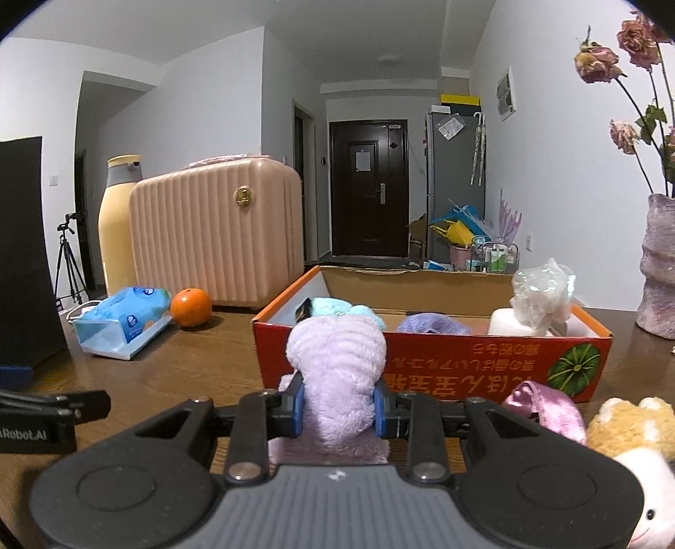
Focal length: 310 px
Determine whether the spot at pixel (422, 368) is positioned at a distance of less than 40 cm from the camera.
1. No
2. Yes

2

From where the camera stands, is the spot at pixel (333, 478) or the orange cardboard box at (430, 372) closer?
1. the orange cardboard box at (430, 372)
2. the spot at pixel (333, 478)

2

What's the distance from my viewpoint to the spot at pixel (319, 89)?
1. 274.2 cm
2. 537.7 cm
3. 384.0 cm
4. 752.9 cm

3

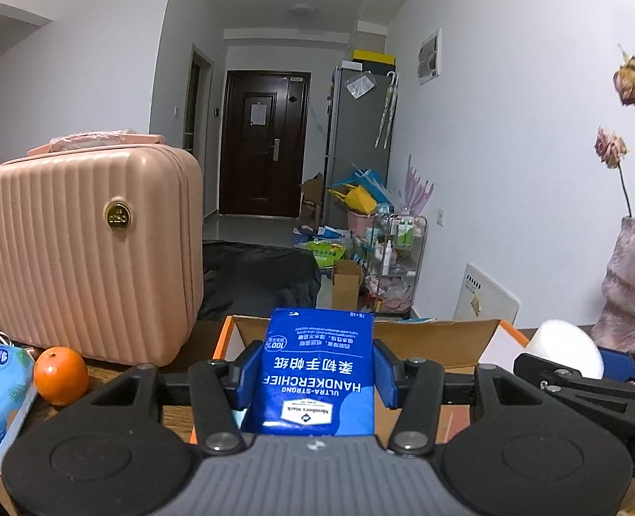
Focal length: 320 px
Determine whether the spot at pixel (521, 253) is positioned at a distance of less than 56 cm from the camera.
1. Yes
2. No

2

From where the camera stands, is the blue handkerchief pack at (317, 368) or the spot at pixel (233, 294) closer?
1. the spot at pixel (233, 294)
2. the blue handkerchief pack at (317, 368)

2

What's the distance from my viewpoint to the spot at pixel (357, 271)?
1. 343.1 cm
2. 211.2 cm

2

